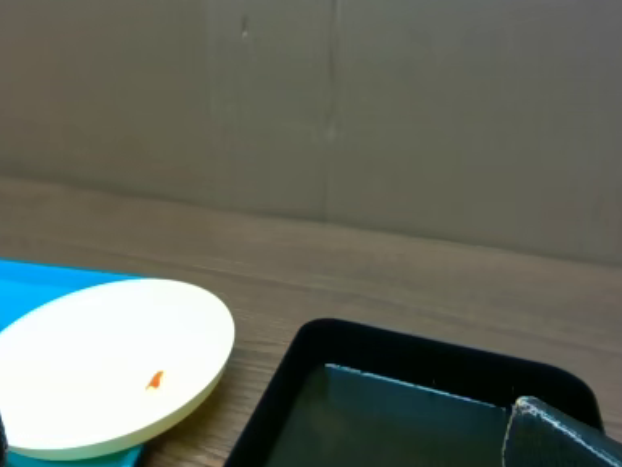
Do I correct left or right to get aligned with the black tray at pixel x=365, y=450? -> right
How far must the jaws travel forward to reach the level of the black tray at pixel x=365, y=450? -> approximately 16.2 cm
